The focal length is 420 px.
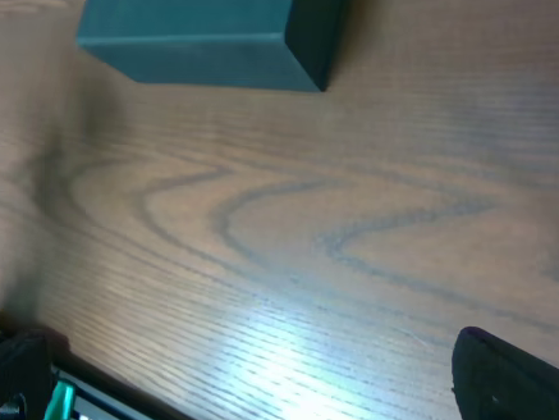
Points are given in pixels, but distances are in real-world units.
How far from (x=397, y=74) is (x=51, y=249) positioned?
37.6 cm

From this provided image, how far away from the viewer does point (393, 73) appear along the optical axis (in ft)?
1.000

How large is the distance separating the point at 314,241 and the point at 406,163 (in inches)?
3.30

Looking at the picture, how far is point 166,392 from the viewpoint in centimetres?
33.9

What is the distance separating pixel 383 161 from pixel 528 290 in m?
0.117

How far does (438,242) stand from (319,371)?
0.390ft

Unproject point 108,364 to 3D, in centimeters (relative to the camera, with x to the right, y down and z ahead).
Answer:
(-15.8, 14.2, 36.9)

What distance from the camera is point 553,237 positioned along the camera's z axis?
0.821ft

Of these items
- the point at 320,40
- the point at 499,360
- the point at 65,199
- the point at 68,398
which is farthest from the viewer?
the point at 65,199

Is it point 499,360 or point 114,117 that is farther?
point 114,117

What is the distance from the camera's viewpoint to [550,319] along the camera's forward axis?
9.62 inches

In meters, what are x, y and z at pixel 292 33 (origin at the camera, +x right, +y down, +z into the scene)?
(0.008, -0.111, 0.262)

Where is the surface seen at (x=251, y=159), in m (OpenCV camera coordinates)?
(-0.024, -0.042, 0.342)

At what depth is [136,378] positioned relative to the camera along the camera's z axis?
1.159 feet

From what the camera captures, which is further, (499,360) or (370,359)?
(370,359)

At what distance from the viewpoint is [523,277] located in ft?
0.829

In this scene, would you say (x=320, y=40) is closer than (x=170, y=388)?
Yes

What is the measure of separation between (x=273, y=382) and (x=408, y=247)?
0.137 m

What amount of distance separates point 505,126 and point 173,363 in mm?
300

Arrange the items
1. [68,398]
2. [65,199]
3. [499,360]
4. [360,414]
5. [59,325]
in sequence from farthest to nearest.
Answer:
[65,199] → [59,325] → [68,398] → [360,414] → [499,360]

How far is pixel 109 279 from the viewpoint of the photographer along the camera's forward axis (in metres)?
0.384

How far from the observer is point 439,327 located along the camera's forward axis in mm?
266

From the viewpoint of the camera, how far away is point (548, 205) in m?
0.254
